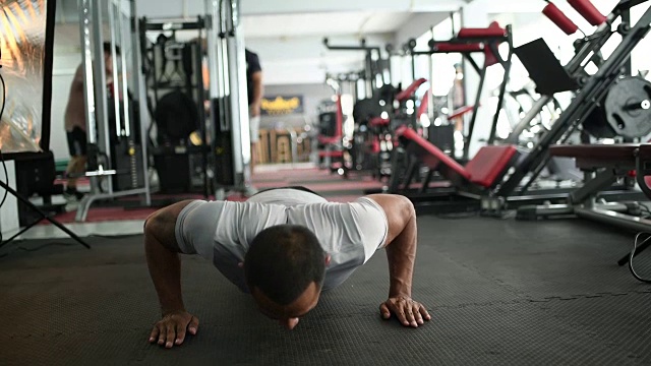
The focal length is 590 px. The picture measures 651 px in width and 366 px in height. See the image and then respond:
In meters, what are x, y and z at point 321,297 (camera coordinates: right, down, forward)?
(-0.01, 0.39, 2.00)

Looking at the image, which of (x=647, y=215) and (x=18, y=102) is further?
(x=647, y=215)

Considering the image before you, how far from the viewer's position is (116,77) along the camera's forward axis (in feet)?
15.3

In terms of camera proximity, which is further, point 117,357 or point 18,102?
point 18,102

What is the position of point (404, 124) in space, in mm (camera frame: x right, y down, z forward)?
(867, -643, 6461)

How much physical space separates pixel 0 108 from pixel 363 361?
207 centimetres

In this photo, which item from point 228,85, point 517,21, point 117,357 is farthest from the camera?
point 517,21

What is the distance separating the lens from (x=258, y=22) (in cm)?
1060

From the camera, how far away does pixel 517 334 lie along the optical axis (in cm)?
155

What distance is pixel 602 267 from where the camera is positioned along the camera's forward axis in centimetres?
231

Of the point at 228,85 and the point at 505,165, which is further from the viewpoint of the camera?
the point at 228,85

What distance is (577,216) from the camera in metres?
3.63

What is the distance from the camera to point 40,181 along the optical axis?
434 cm

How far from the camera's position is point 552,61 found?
337 cm

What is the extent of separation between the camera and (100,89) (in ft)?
14.3

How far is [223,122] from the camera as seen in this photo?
5004 millimetres

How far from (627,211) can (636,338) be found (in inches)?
88.8

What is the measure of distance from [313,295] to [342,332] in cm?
49

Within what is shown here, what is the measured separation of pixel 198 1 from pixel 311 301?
715 centimetres

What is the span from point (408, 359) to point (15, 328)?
1179 mm

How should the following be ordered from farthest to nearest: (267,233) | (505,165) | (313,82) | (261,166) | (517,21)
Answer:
(313,82)
(261,166)
(517,21)
(505,165)
(267,233)

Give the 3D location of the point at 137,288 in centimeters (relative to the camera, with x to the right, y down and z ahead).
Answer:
(-71, 40, 222)

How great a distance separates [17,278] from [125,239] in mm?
976
